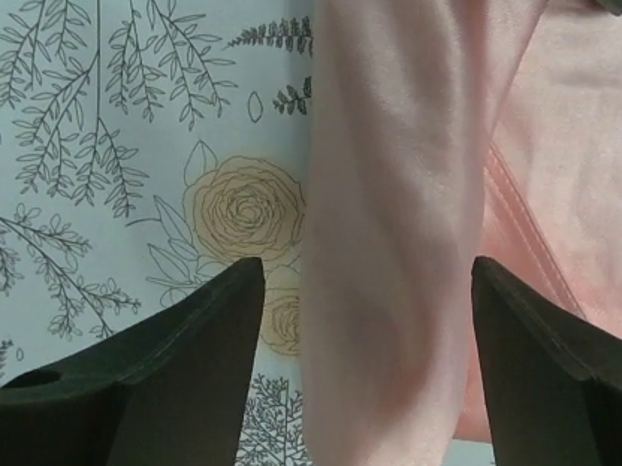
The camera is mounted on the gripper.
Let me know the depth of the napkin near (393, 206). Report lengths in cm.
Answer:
16 cm.
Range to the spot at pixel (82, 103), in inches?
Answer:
Around 7 in.
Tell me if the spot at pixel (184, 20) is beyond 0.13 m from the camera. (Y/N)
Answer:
Y
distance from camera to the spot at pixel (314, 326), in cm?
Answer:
18 cm from the camera.
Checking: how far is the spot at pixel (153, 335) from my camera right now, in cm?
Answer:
It's 10 cm away.
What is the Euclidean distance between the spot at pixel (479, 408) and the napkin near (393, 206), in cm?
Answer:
Just about 9 cm.
